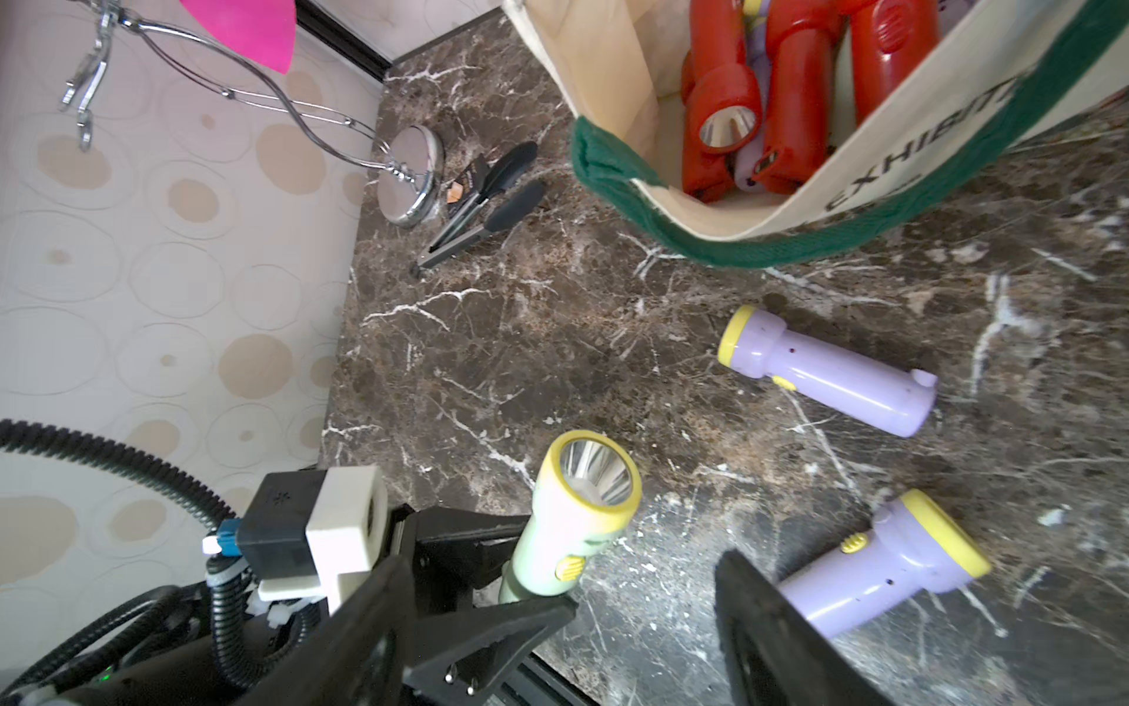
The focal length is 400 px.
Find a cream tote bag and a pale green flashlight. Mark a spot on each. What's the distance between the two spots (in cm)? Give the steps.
Cream tote bag: pixel (611, 72), depth ≈ 25.7 cm
Pale green flashlight: pixel (581, 508), depth ≈ 16.2 cm
Offset in the image plane ≈ 22.9 cm
Depth offset = 25.7 - 16.2 = 9.5 cm
Distance = √(offset in the image plane² + depth offset²) = √(22.9² + 9.5²) = 24.8 cm
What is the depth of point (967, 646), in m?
0.231
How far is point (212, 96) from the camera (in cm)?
58.7
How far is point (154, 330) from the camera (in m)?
0.568
